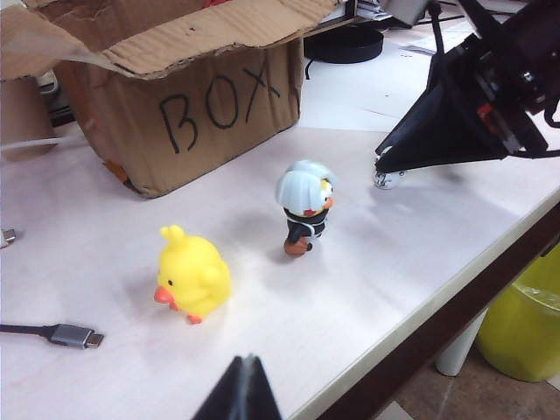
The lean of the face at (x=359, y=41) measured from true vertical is 84 deg.
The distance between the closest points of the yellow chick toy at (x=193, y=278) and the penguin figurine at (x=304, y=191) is 42mm.
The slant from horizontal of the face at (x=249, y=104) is 89 deg.
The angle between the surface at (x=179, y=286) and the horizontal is 74 deg.
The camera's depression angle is 40 deg.
